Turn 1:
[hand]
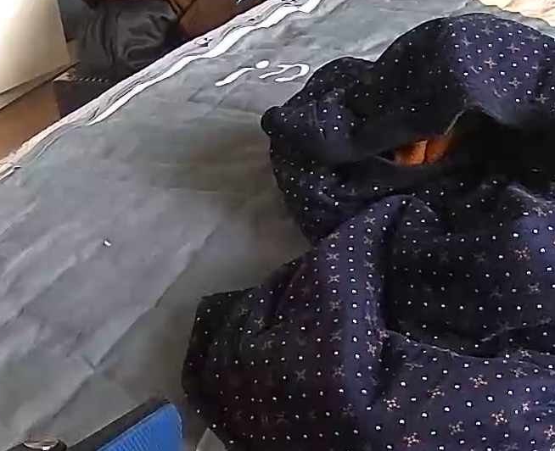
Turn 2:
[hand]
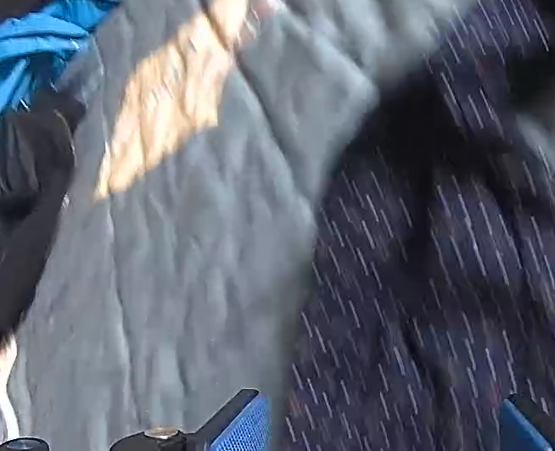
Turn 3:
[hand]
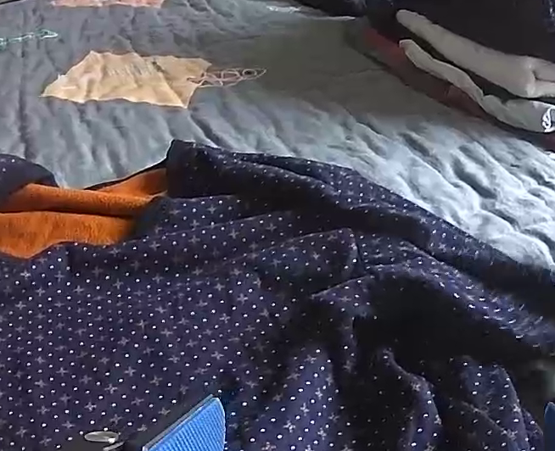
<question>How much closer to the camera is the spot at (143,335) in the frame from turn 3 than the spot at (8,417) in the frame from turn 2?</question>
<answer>0.158 m</answer>
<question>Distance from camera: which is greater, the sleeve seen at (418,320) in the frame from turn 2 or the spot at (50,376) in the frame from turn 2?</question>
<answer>the spot at (50,376) in the frame from turn 2</answer>
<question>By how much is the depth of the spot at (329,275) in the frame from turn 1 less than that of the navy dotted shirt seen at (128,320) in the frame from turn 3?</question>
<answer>0.085 m</answer>
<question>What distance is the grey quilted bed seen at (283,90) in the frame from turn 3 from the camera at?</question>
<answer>0.701 m</answer>
